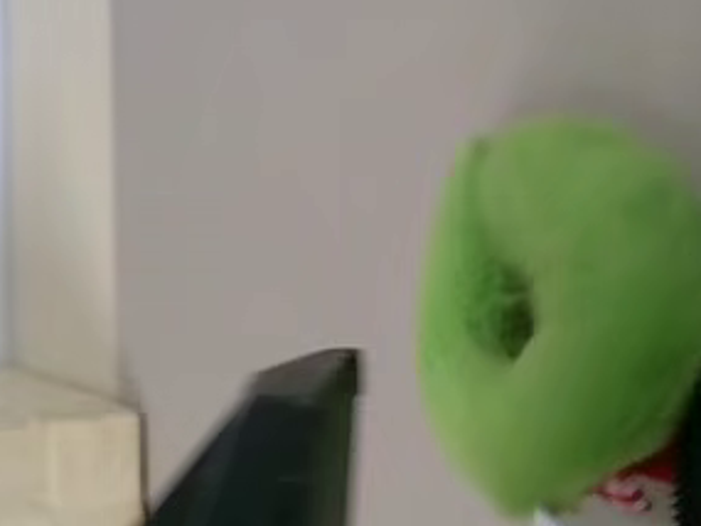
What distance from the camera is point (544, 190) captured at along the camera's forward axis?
0.130 meters

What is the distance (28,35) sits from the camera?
1.777 ft

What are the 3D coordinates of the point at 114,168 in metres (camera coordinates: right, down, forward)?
(-0.095, -0.038, 0.411)

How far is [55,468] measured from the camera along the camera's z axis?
369 mm

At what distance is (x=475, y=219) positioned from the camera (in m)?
0.141

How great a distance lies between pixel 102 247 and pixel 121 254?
0.81 inches

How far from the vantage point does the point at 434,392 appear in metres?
0.142

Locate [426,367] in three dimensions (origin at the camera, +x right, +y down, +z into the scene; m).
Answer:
(0.012, 0.016, 0.146)

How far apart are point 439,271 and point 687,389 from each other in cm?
4.3

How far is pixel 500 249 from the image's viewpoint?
134mm

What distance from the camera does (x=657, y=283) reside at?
0.114 metres

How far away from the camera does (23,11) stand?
21.75 inches

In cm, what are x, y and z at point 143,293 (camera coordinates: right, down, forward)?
(-7.8, 1.2, 38.3)

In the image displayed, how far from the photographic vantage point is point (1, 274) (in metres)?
0.601
